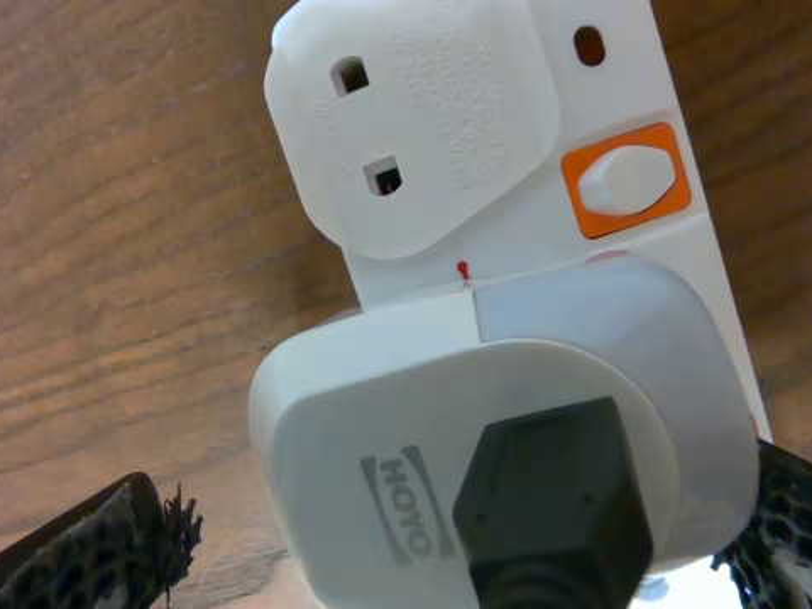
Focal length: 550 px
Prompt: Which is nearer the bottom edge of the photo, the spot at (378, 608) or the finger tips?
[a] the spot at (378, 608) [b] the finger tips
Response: a

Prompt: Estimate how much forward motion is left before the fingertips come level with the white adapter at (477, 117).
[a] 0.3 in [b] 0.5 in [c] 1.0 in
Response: c

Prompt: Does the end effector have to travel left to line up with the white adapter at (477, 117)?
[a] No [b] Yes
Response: a

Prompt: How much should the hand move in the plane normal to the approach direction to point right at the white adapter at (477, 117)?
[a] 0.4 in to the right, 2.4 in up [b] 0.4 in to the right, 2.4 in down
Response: a

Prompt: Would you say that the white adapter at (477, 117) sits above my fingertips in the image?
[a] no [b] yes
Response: b

